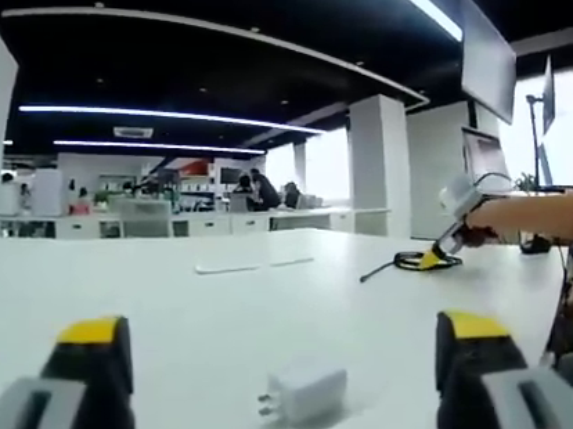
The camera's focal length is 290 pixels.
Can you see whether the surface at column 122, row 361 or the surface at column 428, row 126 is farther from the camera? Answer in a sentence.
Seen from the camera, of the surface at column 122, row 361 and the surface at column 428, row 126 the further one is the surface at column 428, row 126.
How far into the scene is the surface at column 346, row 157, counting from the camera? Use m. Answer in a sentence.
The surface at column 346, row 157 appears at a camera distance of 5.83 m.
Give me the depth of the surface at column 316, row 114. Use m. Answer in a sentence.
The distance between the camera and the surface at column 316, row 114 comes out to 5.65 m.
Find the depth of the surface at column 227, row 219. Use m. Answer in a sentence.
From the lens, the surface at column 227, row 219 is about 2.68 m away.
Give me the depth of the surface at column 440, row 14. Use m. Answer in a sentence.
The z-distance from the camera to the surface at column 440, row 14 is 2.01 m.
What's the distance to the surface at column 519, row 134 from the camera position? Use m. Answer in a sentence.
The camera is separated from the surface at column 519, row 134 by 3.27 m.
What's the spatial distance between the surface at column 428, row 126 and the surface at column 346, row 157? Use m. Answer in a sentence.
The Euclidean distance from the surface at column 428, row 126 to the surface at column 346, row 157 measures 1.81 m.
